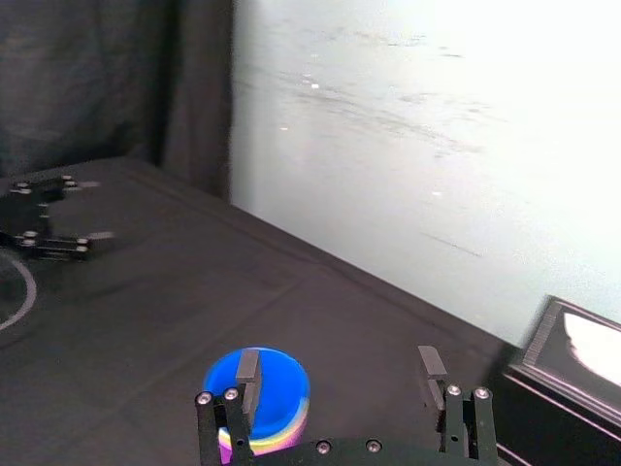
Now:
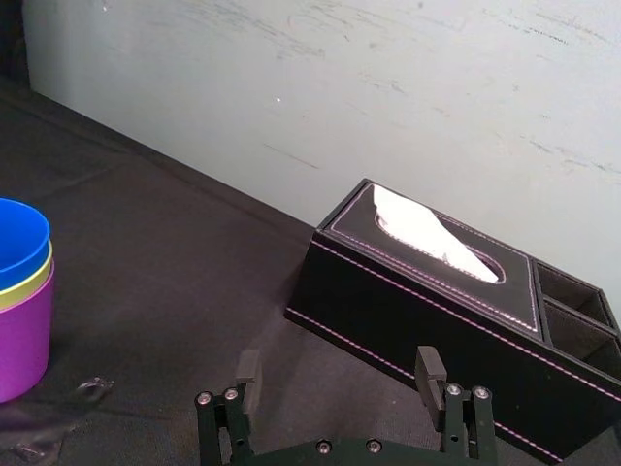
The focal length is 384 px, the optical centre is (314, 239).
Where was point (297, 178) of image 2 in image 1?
[457, 265]
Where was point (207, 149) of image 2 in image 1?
[367, 238]
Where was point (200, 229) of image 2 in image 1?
[382, 339]
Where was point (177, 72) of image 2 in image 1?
[341, 173]
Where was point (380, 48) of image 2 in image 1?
[547, 141]
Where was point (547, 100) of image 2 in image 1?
out of view
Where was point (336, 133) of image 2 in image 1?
[499, 223]
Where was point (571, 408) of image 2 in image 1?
out of view
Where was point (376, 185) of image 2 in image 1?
[567, 312]
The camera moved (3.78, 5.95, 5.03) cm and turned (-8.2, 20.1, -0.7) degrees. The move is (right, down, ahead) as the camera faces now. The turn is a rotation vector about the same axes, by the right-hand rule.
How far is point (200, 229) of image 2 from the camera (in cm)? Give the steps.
In image 1: (382, 339)
Lens distortion: small
Without the rotation = (382, 339) rotated by (8.2, -20.1, 0.7) degrees = (245, 282)
Parallax in y = 282 - 229 = 53 px
Pixels from centre = 282 - 239 = 43 px
Depth = (focal length · move down - pixels from centre · move ahead) / parallax = (384 · 5.95 - 43 · 5.03) / 53 = (2284.8 - 216.29) / 53 = 2068.51 / 53 = 39.0 cm
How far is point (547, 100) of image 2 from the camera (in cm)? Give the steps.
In image 1: out of view, so can't triangulate
Depth by eye ≈ 51.7 cm
